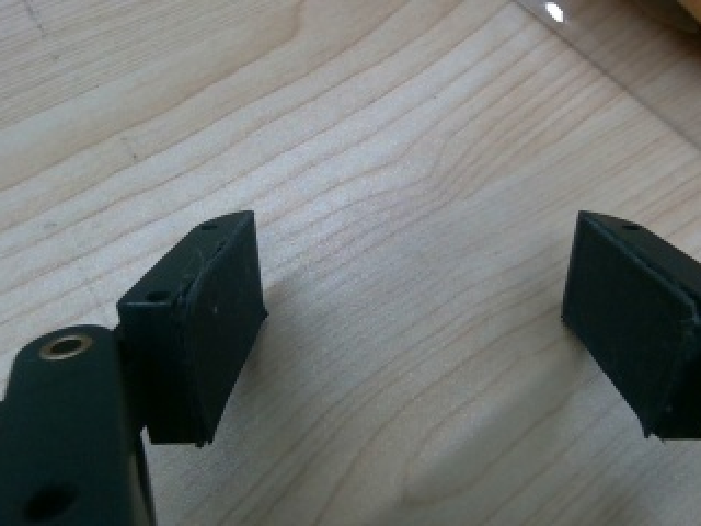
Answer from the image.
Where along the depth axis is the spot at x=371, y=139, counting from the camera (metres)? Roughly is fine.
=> 0.12m
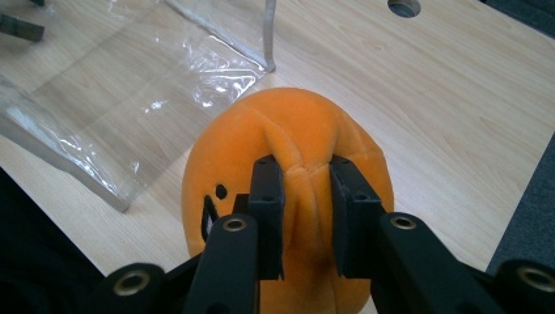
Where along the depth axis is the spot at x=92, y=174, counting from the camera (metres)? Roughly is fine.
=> 0.31m
